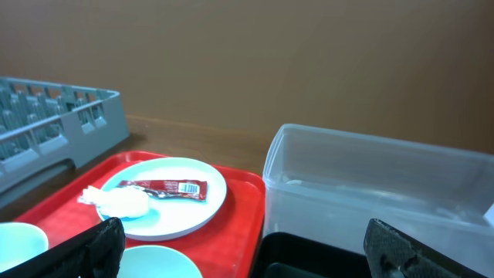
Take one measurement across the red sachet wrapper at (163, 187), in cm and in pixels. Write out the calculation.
Actual size ≈ 13.5 cm
Opposite edges: (119, 185), (206, 190)
Size in pixels = √((206 − 119)² + (190 − 185)²) = 87 px
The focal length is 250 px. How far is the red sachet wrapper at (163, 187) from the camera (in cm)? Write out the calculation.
Depth = focal length × actual size ÷ size in pixels = 250 × 13.5 ÷ 87 = 38.8 cm
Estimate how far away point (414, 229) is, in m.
0.242
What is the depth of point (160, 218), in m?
0.341
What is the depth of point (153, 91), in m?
0.660
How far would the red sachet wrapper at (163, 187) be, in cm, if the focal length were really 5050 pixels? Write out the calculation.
Depth = focal length × actual size ÷ size in pixels = 5050 × 13.5 ÷ 87 = 783.6 cm
